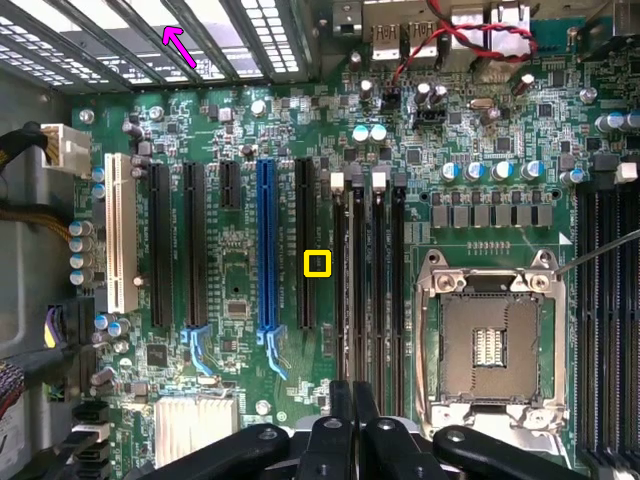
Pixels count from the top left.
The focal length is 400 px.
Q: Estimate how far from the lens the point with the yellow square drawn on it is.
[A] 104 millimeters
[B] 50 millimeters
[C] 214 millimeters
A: C
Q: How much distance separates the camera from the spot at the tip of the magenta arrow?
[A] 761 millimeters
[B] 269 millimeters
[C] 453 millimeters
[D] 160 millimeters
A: D
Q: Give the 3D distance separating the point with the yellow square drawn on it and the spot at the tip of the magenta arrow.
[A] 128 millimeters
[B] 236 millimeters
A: A
